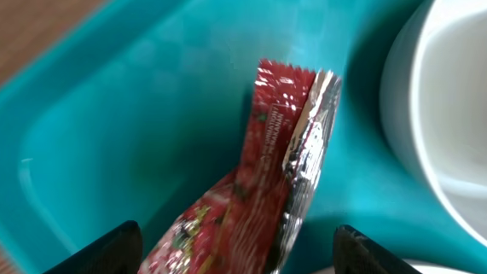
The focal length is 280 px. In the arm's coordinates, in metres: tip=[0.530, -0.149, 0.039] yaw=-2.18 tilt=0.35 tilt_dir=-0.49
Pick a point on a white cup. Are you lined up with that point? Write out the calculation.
White cup: at (445, 90)
Where the gripper would land: (240, 196)
Offset right in the image ≈ 0.093 m
Offset up in the image ≈ 0.053 m
Image right, in the arm's axes = (cos(yaw), sin(yaw)) = (cos(-2.18), sin(-2.18)) = (-0.572, -0.820)
Image up, in the arm's axes = (-sin(yaw), cos(yaw)) = (0.820, -0.572)
Move = offset right × image right + offset up × image up = 0.093 × (-0.572, -0.820) + 0.053 × (0.820, -0.572) = (-0.010, -0.107) m
New position = tip + move = (0.530, -0.149) + (-0.010, -0.107) = (0.520, -0.256) m
Distance to move = √((-0.010)² + (-0.107)²) = 0.107 m
Lined up (within 0.02 m)? 0.107 ≥ 0.02, so no
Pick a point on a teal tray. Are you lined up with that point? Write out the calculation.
Teal tray: at (107, 131)
Where the gripper would land: (240, 196)
Offset right in the image ≈ -0.066 m
Offset up in the image ≈ 0.030 m
Image right, in the arm's axes = (cos(yaw), sin(yaw)) = (cos(-2.18), sin(-2.18)) = (-0.572, -0.820)
Image up, in the arm's axes = (-sin(yaw), cos(yaw)) = (0.820, -0.572)
Move = offset right × image right + offset up × image up = -0.066 × (-0.572, -0.820) + 0.030 × (0.820, -0.572) = (0.062, 0.037) m
New position = tip + move = (0.530, -0.149) + (0.062, 0.037) = (0.592, -0.112) m
Distance to move = √(0.062² + 0.037²) = 0.072 m
Lined up (within 0.02 m)? 0.072 ≥ 0.02, so no
